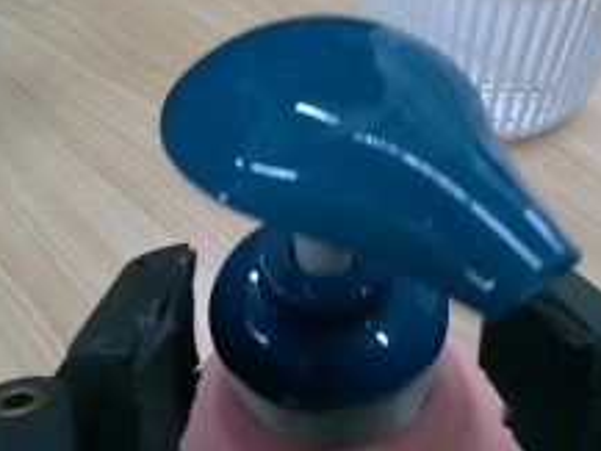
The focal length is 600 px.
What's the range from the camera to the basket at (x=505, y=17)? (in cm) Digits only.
23.9
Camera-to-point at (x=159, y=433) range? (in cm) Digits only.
7.7
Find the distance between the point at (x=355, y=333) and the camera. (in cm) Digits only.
8.3
